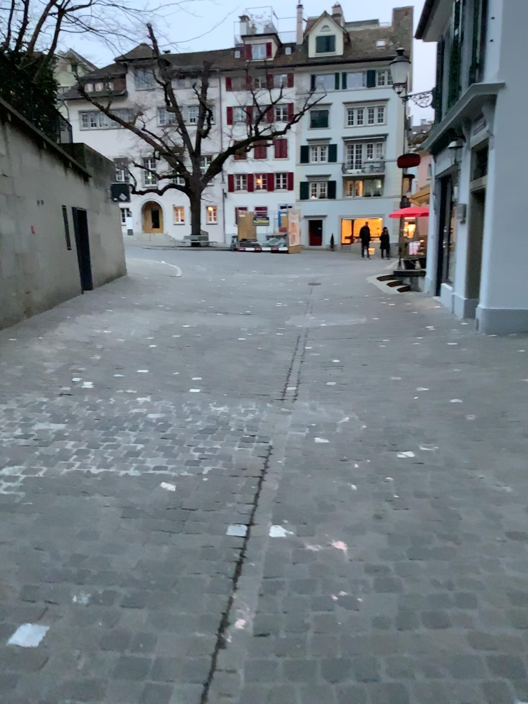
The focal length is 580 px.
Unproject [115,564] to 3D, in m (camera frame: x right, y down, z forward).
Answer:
(-0.60, 0.90, 2.39)

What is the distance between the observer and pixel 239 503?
9.64 feet

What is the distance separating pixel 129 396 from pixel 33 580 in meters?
2.59

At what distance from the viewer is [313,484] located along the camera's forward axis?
3137mm

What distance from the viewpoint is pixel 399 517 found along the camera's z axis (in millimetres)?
2709

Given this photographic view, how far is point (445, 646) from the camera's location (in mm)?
1854

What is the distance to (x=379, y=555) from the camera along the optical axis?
7.88ft

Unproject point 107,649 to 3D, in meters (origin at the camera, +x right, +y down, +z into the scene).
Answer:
(-0.51, 1.00, 1.90)

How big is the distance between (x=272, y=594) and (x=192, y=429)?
1.94 m

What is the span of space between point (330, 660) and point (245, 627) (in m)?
0.33

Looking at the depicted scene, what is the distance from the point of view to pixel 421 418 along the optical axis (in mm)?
4098

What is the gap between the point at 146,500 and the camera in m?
2.96

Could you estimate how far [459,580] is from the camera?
7.18ft

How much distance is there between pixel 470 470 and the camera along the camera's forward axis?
124 inches

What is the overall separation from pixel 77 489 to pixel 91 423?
3.62ft

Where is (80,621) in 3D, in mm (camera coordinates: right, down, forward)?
(-639, 968, 2031)

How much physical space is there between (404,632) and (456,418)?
232cm

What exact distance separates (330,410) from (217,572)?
7.31 feet
